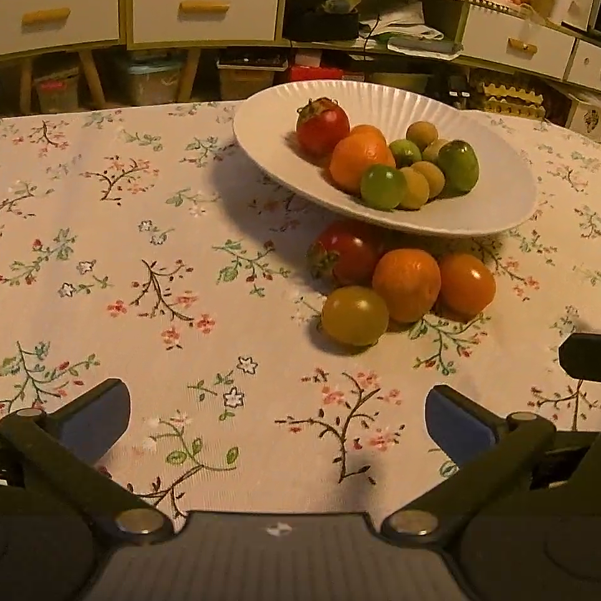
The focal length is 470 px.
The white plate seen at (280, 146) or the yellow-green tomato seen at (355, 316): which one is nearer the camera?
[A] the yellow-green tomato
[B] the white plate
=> A
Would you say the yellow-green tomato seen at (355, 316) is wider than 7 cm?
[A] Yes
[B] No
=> B
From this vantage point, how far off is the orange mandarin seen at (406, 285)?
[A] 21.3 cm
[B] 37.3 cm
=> A
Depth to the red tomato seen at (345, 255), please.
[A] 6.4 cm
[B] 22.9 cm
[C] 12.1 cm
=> B
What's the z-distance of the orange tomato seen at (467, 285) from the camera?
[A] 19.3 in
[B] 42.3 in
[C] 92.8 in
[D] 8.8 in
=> D
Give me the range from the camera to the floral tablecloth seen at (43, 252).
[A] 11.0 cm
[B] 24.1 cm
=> B
